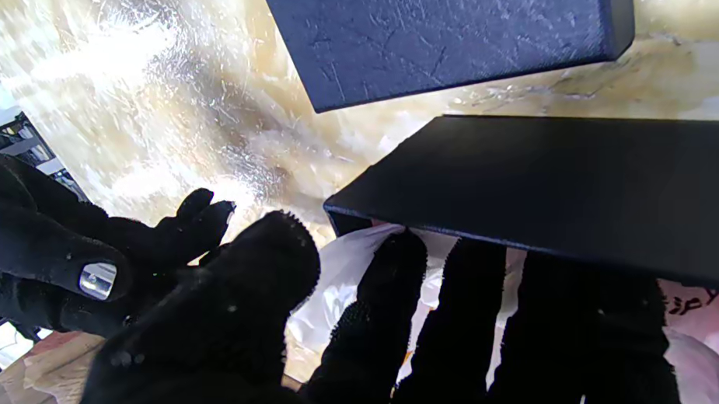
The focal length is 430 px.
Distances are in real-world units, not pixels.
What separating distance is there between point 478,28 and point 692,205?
7.8cm

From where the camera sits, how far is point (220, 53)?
10.82 inches

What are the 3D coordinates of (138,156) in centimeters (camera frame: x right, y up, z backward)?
(-22.8, 4.6, -46.9)

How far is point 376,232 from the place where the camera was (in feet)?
0.452

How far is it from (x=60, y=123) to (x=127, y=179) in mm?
139

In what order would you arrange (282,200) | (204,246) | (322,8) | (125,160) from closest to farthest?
(322,8)
(204,246)
(282,200)
(125,160)

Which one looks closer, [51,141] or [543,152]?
[543,152]

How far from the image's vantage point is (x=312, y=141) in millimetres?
262

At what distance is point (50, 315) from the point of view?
21.8 centimetres

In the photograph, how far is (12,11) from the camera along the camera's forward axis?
47.0 centimetres

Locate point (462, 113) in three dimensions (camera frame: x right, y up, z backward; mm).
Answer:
(44, 38, -182)

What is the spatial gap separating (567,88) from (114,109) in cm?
42.8

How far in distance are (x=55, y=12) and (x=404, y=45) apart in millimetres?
386

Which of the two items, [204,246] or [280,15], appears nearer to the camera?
[280,15]

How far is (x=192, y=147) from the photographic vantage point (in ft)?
1.227

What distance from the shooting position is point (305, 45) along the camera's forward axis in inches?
7.27

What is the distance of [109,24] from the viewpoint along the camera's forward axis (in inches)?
13.81

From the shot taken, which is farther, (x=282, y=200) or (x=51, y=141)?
(x=51, y=141)

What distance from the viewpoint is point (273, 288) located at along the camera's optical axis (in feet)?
0.258

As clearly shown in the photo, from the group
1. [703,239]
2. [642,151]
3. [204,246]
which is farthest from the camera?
[204,246]

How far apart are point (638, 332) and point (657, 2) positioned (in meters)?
0.095

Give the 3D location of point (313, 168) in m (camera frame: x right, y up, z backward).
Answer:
(-0.028, 0.021, -0.276)

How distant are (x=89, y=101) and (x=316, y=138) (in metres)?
0.340
